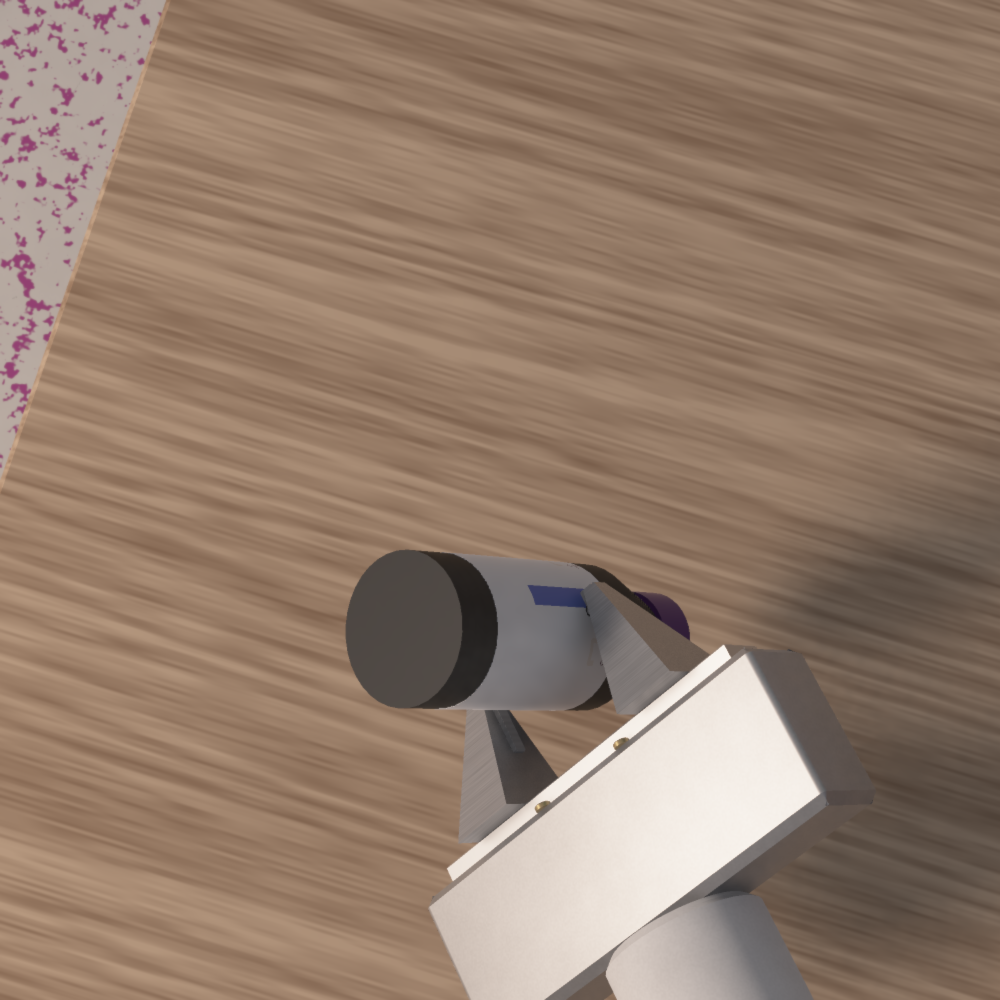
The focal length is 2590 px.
Compute the depth of the bottle at 483,632 in camera coordinates. Measure in millimeters. It's about 715 millimetres away.
Quick sanity check: point 849,831 more than 2000 millimetres out from the camera? no
Could you estimate how far point 527,828 is from the camera, in millimeters? The camera is 745 millimetres from point 527,828.
Can you tell how far point 546,836 is from the camera, in millimeters? It's about 740 millimetres away.
What's the depth of point 607,922 in this frame, in millimeters? It's roughly 724 millimetres from the lens.
Taking 440 millimetres as the threshold, is point 769,884 beyond it from the camera? yes
